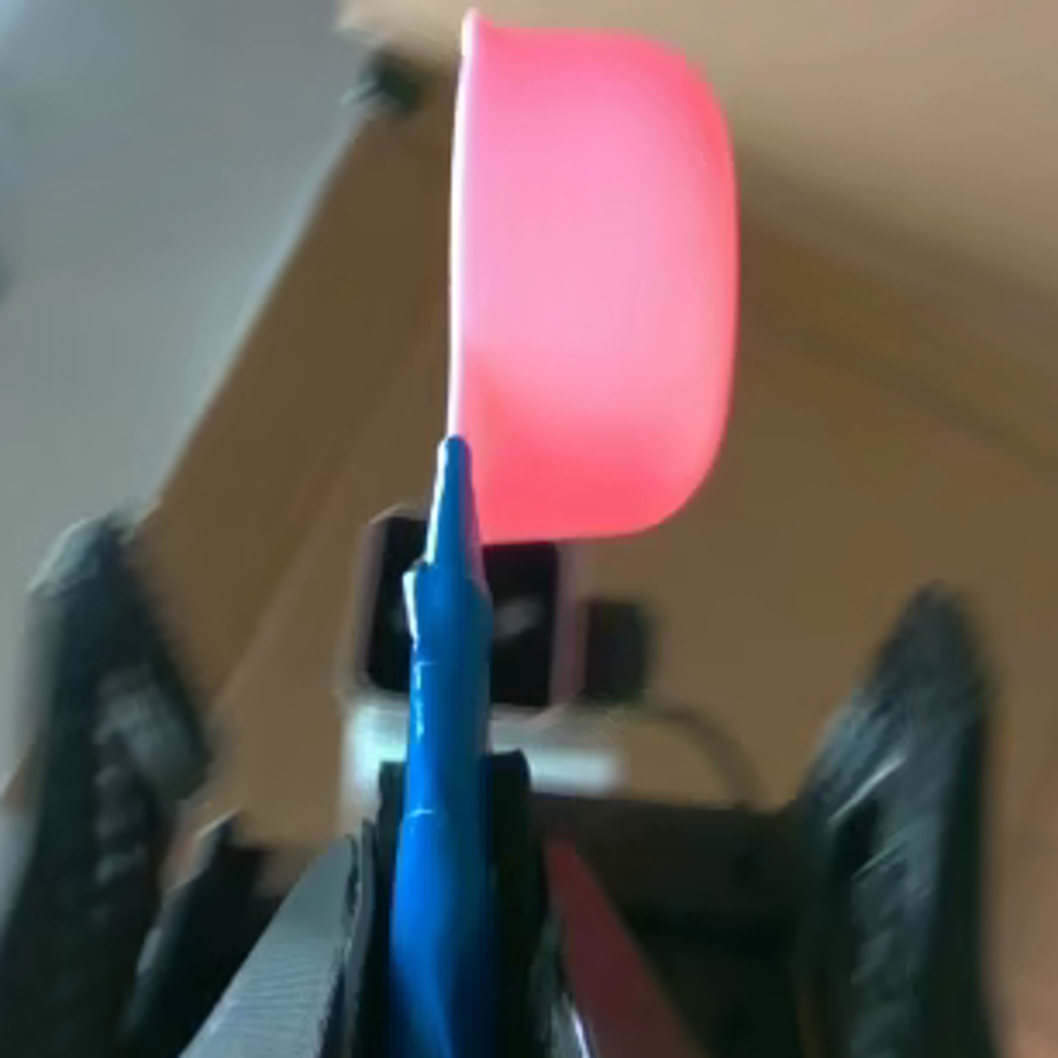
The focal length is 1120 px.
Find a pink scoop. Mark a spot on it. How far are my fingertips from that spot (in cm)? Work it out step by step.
Where the fingertips would meet: at (451, 891), depth ≈ 9.5 cm
Pink scoop: at (591, 174), depth ≈ 13.2 cm
Ahead = object depth − fingertip depth = 13.2 − 9.5 = 3.7 cm
Right of the fingertips ≈ 1.6 cm
Down from the fingertips ≈ -7.1 cm
Straight-line distance = √(ahead² + right² + down²) = √(3.7² + 1.6² + (-7.1)²) = 8.2 cm
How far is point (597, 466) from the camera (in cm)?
13.8
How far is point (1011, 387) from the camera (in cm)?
87.2
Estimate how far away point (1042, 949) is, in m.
0.722
